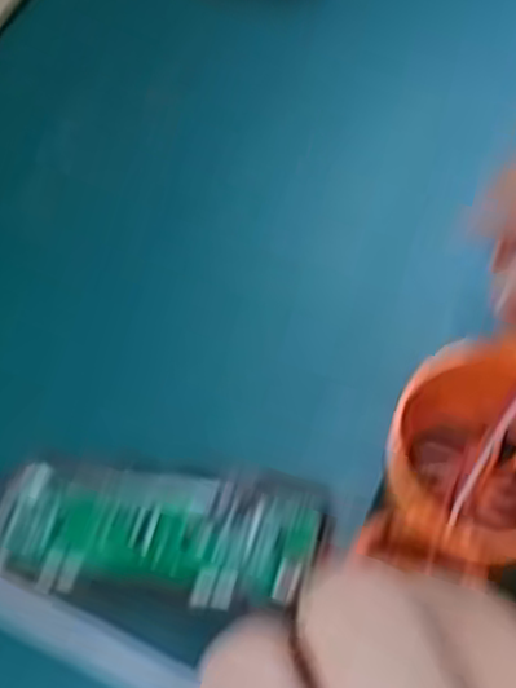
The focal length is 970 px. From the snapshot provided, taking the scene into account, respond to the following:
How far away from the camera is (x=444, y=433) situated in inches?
9.88

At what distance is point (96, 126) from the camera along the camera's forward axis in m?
0.34

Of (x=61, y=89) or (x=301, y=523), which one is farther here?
(x=61, y=89)

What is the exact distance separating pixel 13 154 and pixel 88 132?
0.094ft

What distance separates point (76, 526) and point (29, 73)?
0.16 m

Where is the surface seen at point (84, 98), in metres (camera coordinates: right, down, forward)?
(-0.061, -0.086, 0.337)

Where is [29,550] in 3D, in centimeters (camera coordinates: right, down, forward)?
(-5.3, 4.8, 23.9)

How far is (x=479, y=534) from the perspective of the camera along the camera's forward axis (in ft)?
0.68

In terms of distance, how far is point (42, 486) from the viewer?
0.25 meters

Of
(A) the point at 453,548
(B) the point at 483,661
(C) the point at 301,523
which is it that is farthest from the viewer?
(C) the point at 301,523

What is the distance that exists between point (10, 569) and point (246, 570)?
57mm

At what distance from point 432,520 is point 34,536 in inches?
3.76

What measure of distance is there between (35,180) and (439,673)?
24.0 cm

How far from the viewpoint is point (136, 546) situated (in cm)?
23.5

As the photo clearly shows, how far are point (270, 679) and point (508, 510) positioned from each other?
10.6 cm

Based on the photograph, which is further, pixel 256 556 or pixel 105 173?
pixel 105 173

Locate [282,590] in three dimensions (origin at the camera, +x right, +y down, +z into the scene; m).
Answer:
(0.006, 0.053, 0.216)

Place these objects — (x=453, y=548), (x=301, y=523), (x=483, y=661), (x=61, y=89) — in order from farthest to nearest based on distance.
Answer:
(x=61, y=89)
(x=301, y=523)
(x=453, y=548)
(x=483, y=661)

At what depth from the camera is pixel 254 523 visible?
0.752 feet

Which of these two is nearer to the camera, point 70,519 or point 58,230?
point 70,519

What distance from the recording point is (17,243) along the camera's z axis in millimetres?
339

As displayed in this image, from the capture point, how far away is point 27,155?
0.33 meters

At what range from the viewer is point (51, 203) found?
0.34m
